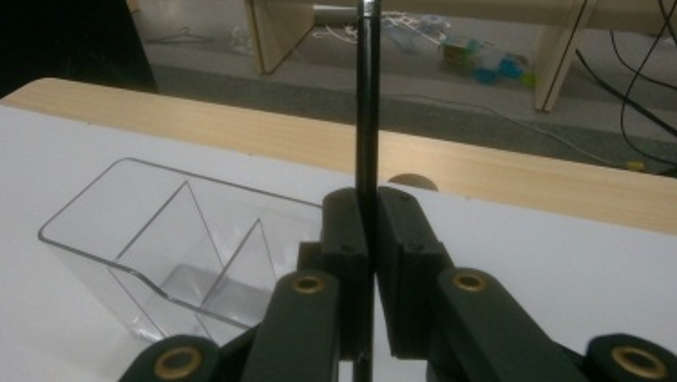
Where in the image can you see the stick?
(364, 95)

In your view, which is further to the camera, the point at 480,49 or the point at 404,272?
the point at 480,49

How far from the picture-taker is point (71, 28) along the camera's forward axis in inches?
44.50

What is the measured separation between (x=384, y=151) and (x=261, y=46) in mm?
1513

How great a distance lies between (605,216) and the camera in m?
0.34

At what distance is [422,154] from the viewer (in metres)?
0.40

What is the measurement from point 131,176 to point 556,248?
0.29 m

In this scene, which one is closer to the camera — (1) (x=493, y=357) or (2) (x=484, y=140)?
(1) (x=493, y=357)

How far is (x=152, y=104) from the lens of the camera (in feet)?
1.57

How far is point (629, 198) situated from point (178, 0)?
2.82 m

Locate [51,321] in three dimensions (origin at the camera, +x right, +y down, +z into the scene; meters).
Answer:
(-0.193, 0.088, 0.258)

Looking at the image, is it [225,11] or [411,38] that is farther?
[225,11]

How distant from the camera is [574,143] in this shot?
1.44m

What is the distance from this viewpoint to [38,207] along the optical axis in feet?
1.09

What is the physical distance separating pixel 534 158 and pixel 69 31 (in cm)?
130.1

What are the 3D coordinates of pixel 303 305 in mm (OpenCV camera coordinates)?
(-6, 19, 65)

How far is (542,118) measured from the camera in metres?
1.55

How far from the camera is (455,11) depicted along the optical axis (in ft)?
4.70
